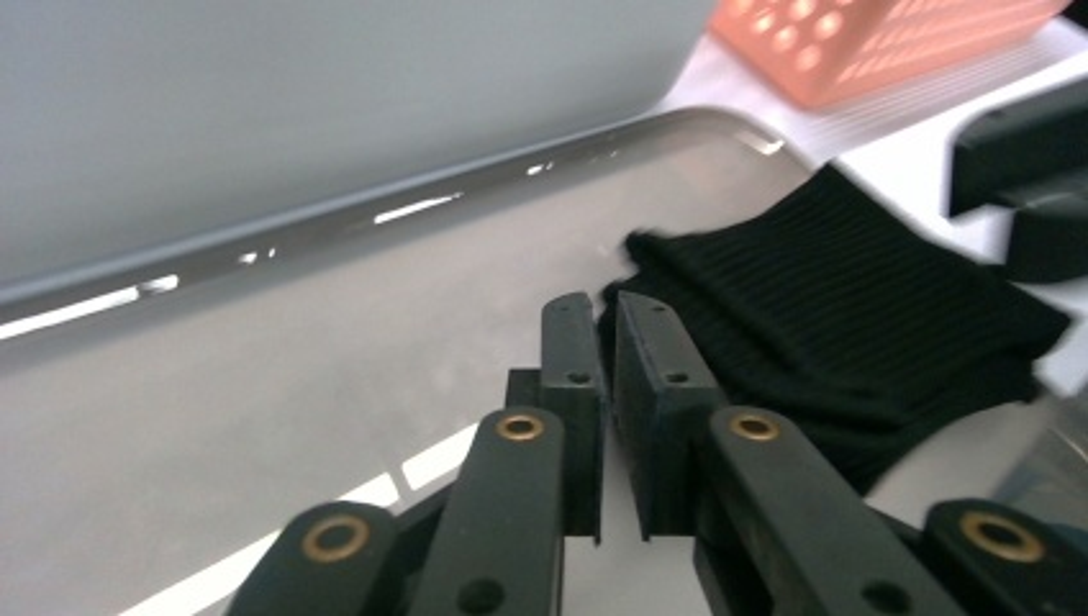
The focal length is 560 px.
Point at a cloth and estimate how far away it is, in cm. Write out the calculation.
Position in the image: (832, 337)
Edges: (658, 234), (995, 404)
Apparent size = √((995 - 658)² + (404 - 234)²) = 377 px
Actual size ≈ 12.3 cm
Depth = focal length · actual size / apparent size = 560 · 12.3 / 377 = 18.3 cm
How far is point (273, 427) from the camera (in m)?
0.133
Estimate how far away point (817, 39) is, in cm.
24.6
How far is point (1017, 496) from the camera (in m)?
0.167
